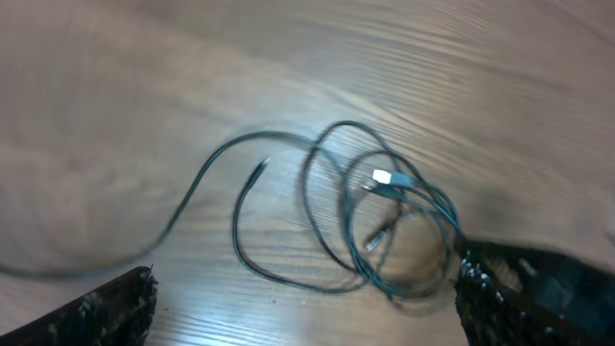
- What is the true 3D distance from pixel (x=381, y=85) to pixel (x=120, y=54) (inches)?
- Straight line: 11.1 in.
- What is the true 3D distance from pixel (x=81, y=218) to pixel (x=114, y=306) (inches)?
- Straight line: 11.4 in.
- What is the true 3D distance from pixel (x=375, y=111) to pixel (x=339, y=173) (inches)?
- Straight line: 3.4 in.
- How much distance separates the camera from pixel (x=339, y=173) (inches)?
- That's 14.1 in.
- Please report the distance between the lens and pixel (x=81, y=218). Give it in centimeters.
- The depth is 30.5 cm.
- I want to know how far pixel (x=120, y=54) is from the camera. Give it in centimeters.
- Approximately 31.3 cm.
